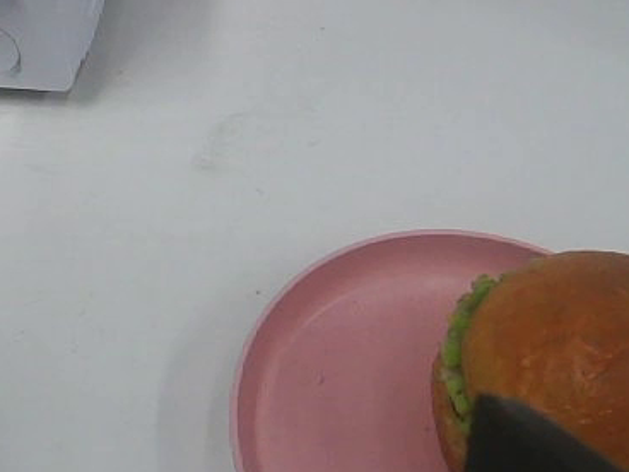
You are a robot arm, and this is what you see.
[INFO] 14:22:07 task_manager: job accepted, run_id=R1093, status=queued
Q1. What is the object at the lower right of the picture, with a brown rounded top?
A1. It is a burger in a bun with some green filling showing at its side.

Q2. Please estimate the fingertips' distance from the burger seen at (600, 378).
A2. about 21.2 cm

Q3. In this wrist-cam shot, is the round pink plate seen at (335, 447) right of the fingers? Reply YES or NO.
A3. YES

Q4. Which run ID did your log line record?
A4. The run ID is R1093.

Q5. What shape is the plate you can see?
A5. The plate is round, though part of it is out of view.

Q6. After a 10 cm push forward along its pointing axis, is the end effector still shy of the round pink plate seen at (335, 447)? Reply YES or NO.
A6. YES

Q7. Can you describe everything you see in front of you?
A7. I see a white surface with a pink plate on it, and a burger sits on the right side of the plate. Part of a light grey object shows in the top left corner. A blurry dark shape, perhaps part of my gripper, pokes in at the bottom right.

